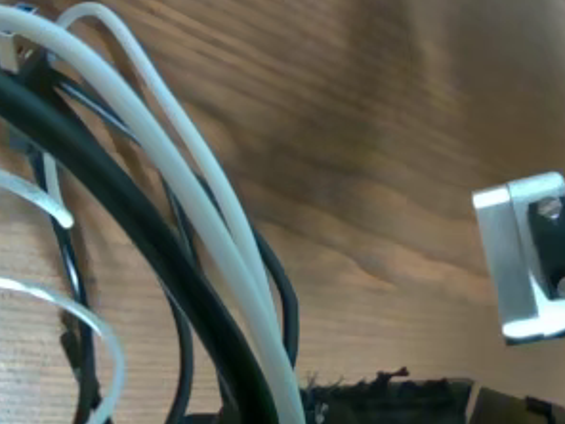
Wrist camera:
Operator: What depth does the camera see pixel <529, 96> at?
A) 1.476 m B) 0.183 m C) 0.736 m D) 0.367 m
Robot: D
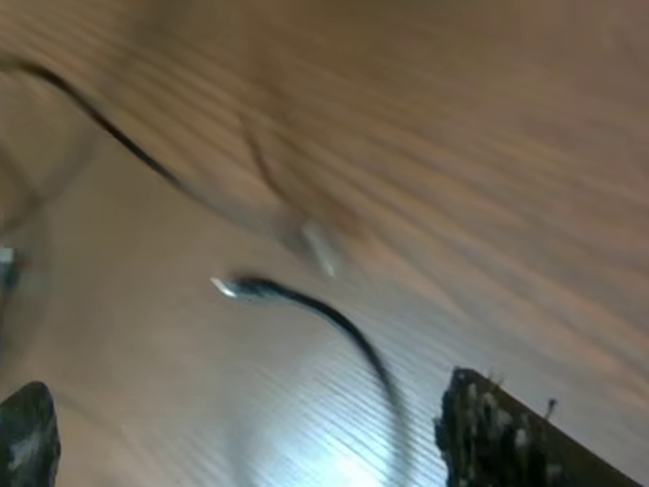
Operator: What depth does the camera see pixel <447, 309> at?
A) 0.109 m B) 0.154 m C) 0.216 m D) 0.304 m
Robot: D
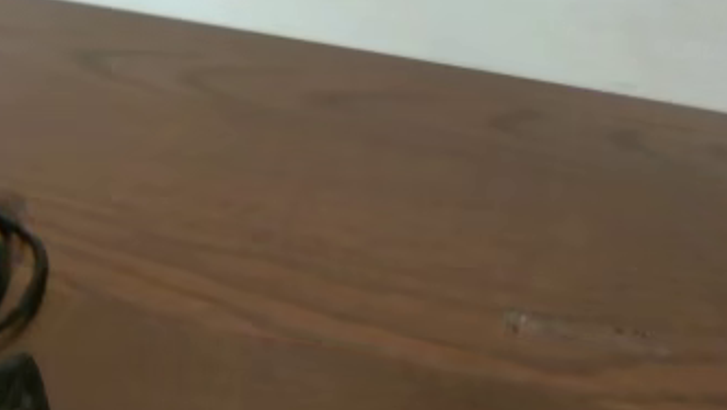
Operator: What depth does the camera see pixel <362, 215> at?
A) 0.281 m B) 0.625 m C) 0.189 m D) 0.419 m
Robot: D
